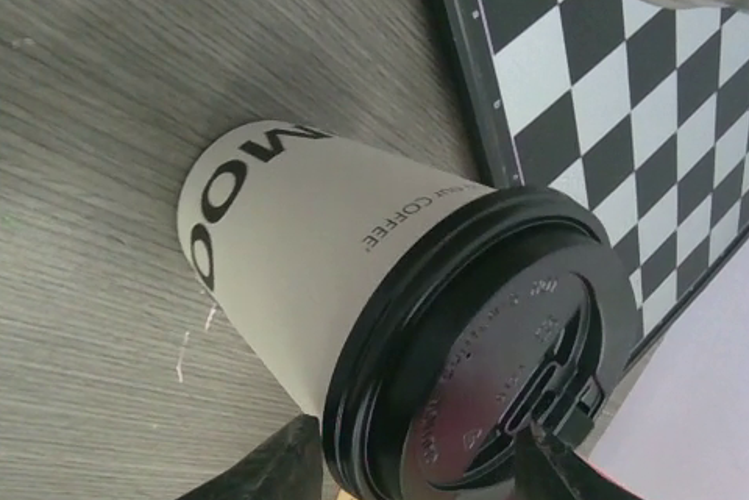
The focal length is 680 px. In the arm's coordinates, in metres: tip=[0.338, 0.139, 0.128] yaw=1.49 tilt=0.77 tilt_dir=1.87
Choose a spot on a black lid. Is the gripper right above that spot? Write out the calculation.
Black lid: pixel (495, 333)
Where the gripper would land: (416, 432)
Error right in the picture ≈ 0.011 m
Error up in the picture ≈ 0.027 m
Picture right, in the arm's axes = (cos(yaw), sin(yaw)) = (cos(1.49), sin(1.49)) = (0.081, 0.997)
Picture up, in the arm's axes = (-sin(yaw), cos(yaw)) = (-0.997, 0.081)
Move = error right * picture right + error up * picture up = 0.011 * (0.081, 0.997) + 0.027 * (-0.997, 0.081) = (-0.026, 0.013) m
New position = tip + move = (0.338, 0.139) + (-0.026, 0.013) = (0.312, 0.152) m
Length of the move = sqrt((-0.026)^2 + 0.013^2) = 0.029 m
Lined up (within 0.02 m)? 0.029 >= 0.02, so no
